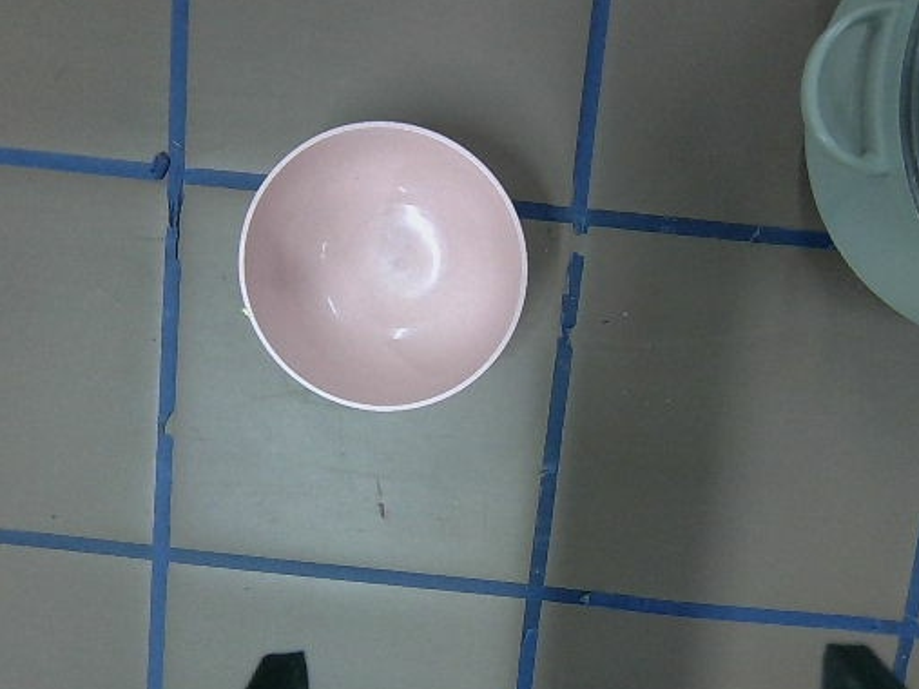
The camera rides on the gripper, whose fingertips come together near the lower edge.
Up or down relative to the camera picture to get the arm pointing at the pink bowl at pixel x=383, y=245? up
What's the remaining forward stroke to the pink bowl, in inches? Leave out the unit. 13.5
In this wrist-cam shot, is the pink bowl on the left or the right side of the fingers? left
